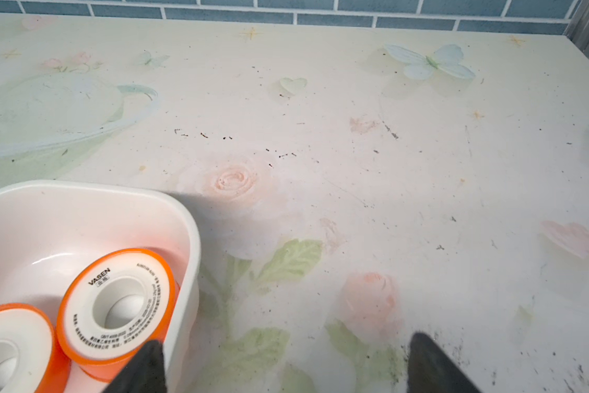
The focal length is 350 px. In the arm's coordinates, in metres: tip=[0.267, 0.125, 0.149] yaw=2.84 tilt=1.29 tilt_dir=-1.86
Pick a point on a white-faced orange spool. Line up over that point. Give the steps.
White-faced orange spool: pixel (117, 308)
Going straight down, the gripper lands: below the image
Gap right in the image ~ -0.114 m
Gap up in the image ~ 0.071 m
Image right, in the arm's axes = (cos(yaw), sin(yaw)) = (cos(2.84), sin(2.84)) = (-0.955, 0.297)
Image up, in the arm's axes = (-sin(yaw), cos(yaw)) = (-0.297, -0.955)
Move = gap right * image right + gap up * image up = -0.114 * (-0.955, 0.297) + 0.071 * (-0.297, -0.955) = (0.088, -0.102) m
New position = tip + move = (0.267, 0.125) + (0.088, -0.102) = (0.355, 0.023) m
Distance to move = sqrt(0.088**2 + (-0.102)**2) = 0.135 m
Lined up before the move (within 0.02 m)? 0.135 >= 0.02, so no
